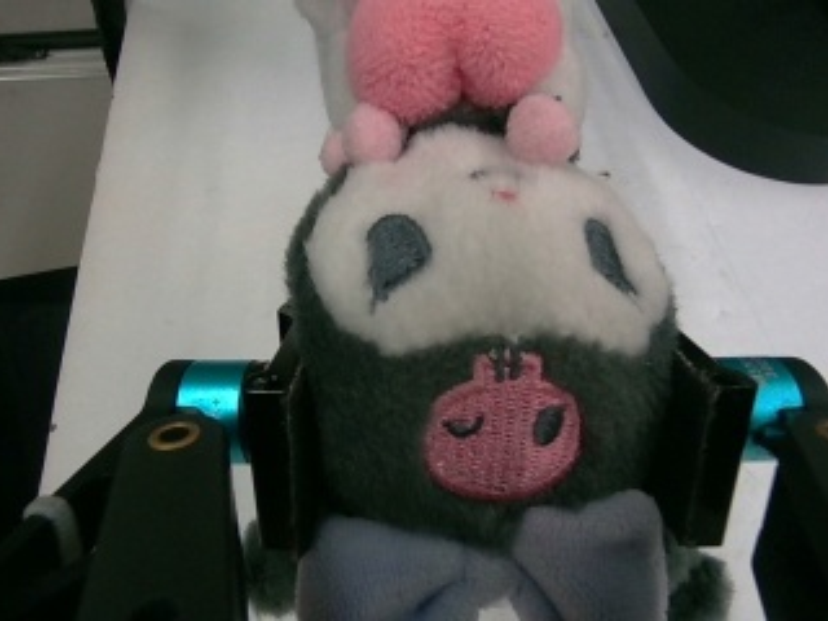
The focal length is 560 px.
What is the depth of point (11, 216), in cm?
113.8
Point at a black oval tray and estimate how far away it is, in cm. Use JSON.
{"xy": [806, 86], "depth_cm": 31.1}
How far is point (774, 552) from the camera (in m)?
0.067
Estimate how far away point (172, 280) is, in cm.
25.6
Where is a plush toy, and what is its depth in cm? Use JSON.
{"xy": [420, 58], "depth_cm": 6.2}
